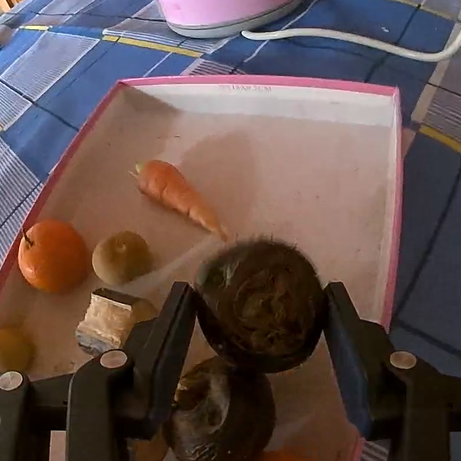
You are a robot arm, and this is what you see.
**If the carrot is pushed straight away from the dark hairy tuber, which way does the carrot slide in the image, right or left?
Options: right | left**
left

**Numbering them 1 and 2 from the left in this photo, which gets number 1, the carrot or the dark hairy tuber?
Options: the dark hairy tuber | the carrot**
the carrot

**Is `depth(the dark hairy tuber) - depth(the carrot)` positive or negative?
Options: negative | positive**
negative

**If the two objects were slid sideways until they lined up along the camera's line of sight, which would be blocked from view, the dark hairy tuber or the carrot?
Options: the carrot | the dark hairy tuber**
the carrot

